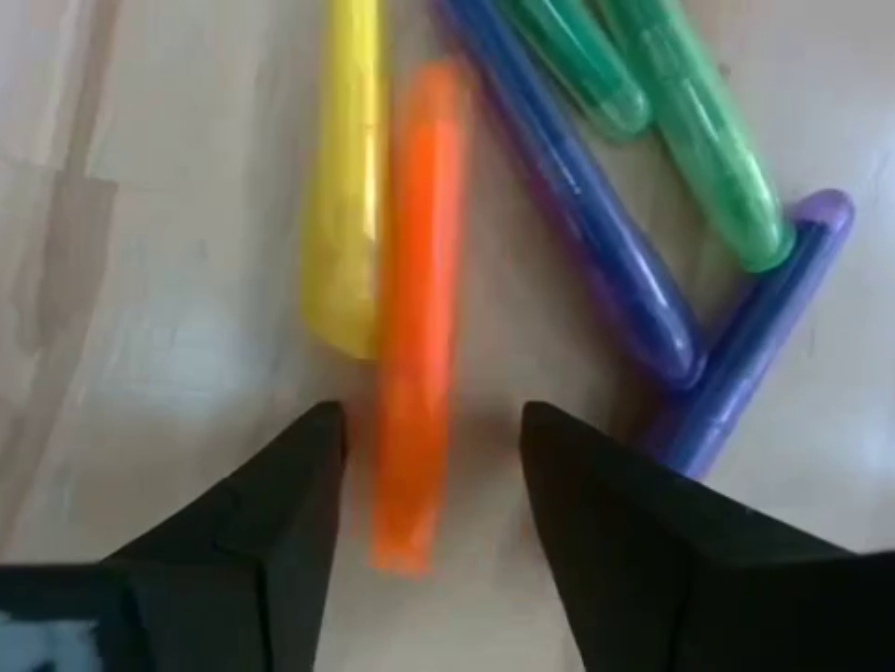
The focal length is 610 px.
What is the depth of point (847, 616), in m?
0.043
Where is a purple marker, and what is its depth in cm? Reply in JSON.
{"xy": [688, 435], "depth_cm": 10.4}
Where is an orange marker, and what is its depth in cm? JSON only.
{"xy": [431, 161], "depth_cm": 10.3}
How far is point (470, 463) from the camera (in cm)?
10.7
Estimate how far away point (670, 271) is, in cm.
11.1
